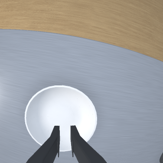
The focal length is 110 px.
After a 5 cm push forward along its pointing axis, is the end effector still shy of the bowl at column 60, row 113? Write 1 for yes and 0 for no.
Answer:
1
Side offset from my fingertips to the bowl at column 60, row 113? I need it in centimeters. Leave out the unit. Positive means right.
Answer:
-0.8
